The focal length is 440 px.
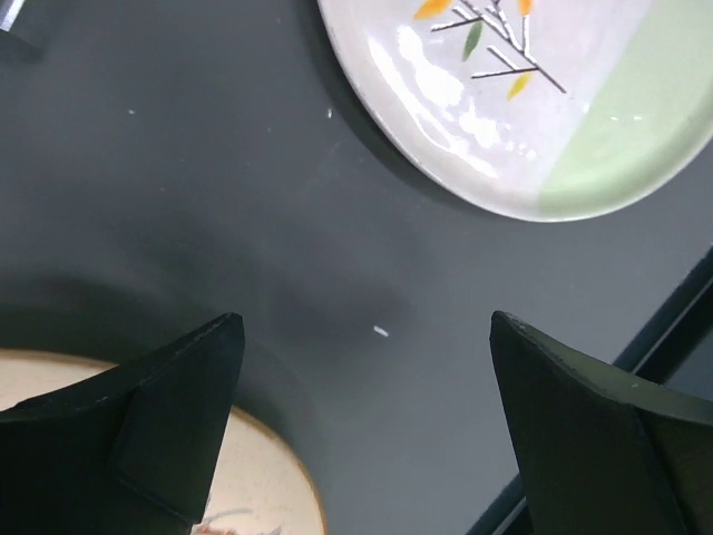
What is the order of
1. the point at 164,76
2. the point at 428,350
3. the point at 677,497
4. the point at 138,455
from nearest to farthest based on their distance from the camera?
the point at 677,497 → the point at 138,455 → the point at 164,76 → the point at 428,350

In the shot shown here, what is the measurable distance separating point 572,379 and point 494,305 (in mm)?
111

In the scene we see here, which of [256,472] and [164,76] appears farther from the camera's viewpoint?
[256,472]

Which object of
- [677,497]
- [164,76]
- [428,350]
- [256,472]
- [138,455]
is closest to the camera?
[677,497]

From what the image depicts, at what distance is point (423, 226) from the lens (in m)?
0.179

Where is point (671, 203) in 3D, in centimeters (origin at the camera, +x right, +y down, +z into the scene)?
(15.4, -3.2, 21.4)

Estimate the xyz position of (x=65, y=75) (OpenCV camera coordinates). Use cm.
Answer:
(-9.1, -5.9, 13.1)

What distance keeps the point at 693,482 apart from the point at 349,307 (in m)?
0.131

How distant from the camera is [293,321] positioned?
6.76 inches

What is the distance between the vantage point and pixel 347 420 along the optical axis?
18.9cm

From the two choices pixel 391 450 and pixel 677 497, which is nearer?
pixel 677 497

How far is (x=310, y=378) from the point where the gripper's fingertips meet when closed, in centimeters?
4.6

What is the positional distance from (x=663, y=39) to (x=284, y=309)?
19.4cm

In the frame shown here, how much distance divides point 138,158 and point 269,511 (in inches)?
5.50

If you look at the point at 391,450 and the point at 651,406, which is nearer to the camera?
the point at 651,406

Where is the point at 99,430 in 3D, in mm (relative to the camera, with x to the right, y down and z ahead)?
(-43, 27, 71)

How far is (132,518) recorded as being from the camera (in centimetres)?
8.2

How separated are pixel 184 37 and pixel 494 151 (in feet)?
0.385

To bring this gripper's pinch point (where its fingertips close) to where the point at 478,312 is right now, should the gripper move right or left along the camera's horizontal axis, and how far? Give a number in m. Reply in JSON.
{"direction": "right", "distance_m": 0.051}

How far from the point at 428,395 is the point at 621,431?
0.133m

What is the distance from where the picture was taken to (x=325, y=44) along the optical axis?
15.1cm

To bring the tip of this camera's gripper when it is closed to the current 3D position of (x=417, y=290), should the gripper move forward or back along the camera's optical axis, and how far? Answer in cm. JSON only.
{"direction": "forward", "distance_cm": 3.5}

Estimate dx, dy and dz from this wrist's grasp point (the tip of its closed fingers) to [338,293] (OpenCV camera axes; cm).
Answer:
(-1.1, -0.9, 2.5)

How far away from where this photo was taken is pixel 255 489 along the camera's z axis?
0.167 metres

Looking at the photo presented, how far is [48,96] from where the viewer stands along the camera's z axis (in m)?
0.131

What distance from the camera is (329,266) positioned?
171 millimetres

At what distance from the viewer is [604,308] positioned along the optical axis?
0.218 metres
